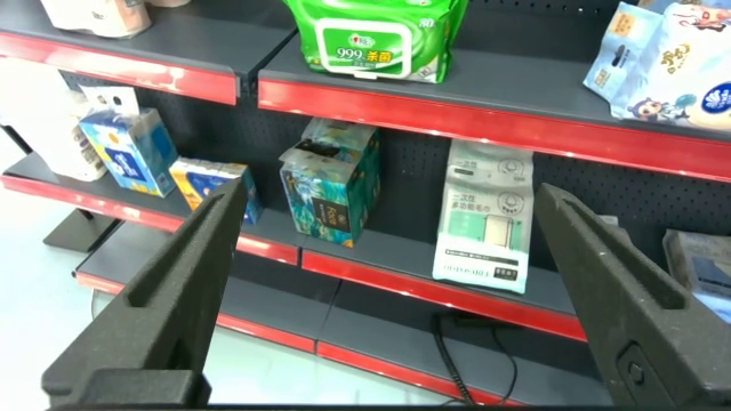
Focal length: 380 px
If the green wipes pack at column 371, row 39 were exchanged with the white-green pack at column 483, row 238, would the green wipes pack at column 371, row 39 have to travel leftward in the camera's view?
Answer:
no
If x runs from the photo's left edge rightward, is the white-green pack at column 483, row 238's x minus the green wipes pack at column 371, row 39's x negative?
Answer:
no
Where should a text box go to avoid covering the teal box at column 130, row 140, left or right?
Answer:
right
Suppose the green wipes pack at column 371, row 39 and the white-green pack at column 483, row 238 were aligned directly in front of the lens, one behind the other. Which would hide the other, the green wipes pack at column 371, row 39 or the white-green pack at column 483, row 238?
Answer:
the green wipes pack
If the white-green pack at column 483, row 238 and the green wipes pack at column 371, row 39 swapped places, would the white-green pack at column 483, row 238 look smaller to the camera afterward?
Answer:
no
